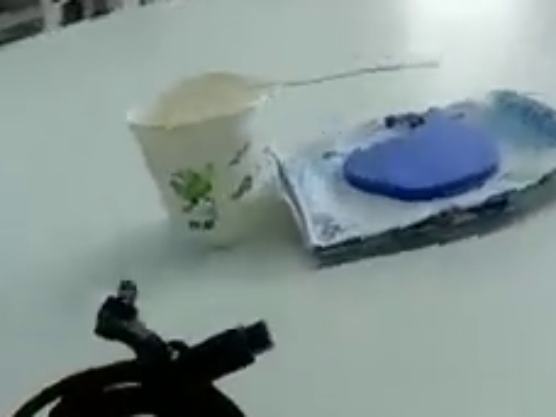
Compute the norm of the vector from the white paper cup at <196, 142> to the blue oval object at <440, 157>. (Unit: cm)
About 16.1 centimeters

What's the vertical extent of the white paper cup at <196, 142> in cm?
About 8.1 centimeters

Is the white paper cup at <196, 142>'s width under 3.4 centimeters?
Nope

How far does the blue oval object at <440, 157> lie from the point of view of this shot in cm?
About 30.9 centimeters

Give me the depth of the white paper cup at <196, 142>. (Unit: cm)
About 24.3 centimeters

